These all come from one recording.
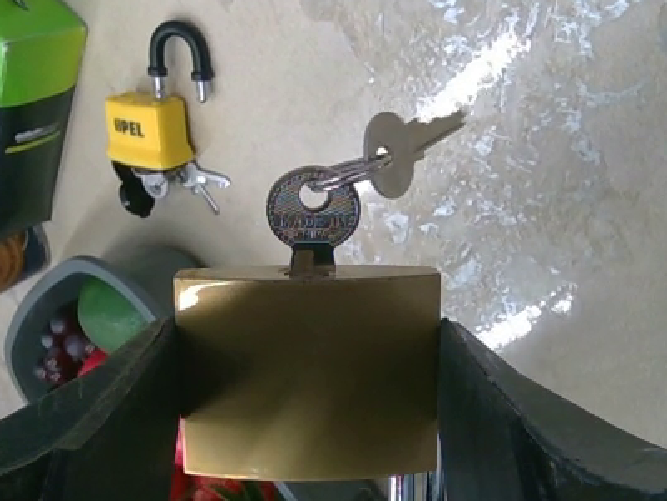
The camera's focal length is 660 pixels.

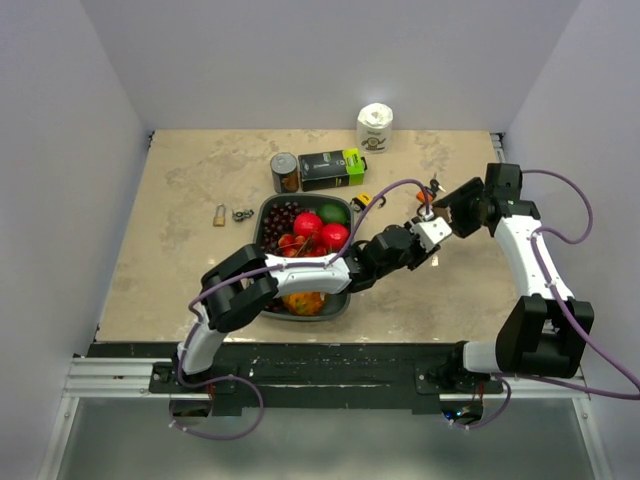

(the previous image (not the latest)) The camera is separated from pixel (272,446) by 13.6 cm.
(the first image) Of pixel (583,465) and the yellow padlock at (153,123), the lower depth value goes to pixel (583,465).
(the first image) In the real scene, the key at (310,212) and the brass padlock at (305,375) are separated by 3.6 cm, point to point.
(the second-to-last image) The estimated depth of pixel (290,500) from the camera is 35.3 cm.
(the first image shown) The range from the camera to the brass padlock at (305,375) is 13.4 cm.
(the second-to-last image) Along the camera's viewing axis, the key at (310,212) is 14.6 cm out.
